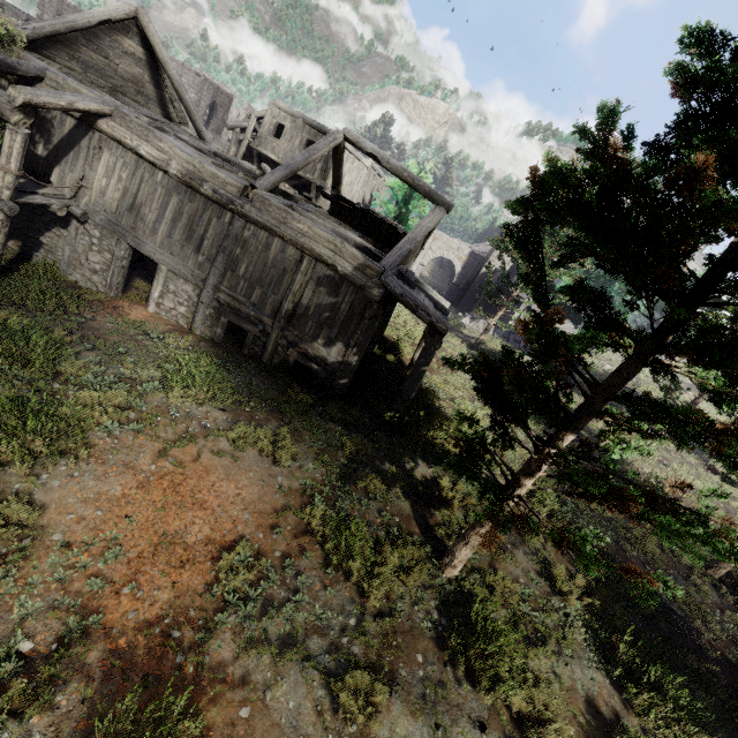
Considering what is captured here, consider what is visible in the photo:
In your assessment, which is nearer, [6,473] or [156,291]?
[6,473]

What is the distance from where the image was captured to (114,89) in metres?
15.1

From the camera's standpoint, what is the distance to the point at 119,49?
1445 centimetres

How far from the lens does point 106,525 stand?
18.2ft

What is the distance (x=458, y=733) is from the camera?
5125 mm

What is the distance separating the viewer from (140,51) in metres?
15.2

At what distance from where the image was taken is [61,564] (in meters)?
4.96

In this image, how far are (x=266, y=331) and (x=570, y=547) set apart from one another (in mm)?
9409

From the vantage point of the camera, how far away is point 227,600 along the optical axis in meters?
5.47

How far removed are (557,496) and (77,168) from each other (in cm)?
1798

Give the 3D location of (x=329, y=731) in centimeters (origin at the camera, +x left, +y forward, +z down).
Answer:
(49, 457, 449)

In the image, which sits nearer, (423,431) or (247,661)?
(247,661)

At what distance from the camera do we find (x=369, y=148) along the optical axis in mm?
13766

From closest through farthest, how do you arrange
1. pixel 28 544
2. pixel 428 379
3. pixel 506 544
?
1. pixel 28 544
2. pixel 506 544
3. pixel 428 379

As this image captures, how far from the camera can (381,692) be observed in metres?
5.09

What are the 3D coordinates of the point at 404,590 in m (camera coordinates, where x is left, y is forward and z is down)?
(-0.61, 6.36, 3.82)

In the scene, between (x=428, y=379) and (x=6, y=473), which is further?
(x=428, y=379)

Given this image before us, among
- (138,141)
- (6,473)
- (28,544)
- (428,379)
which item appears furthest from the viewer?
(428,379)

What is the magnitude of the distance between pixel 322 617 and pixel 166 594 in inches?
90.8

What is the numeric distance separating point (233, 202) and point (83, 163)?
4953 millimetres

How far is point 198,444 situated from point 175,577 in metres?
2.48

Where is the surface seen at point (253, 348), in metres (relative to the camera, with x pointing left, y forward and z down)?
(3.67, 11.70, -0.64)

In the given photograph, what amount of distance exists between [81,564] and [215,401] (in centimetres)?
376
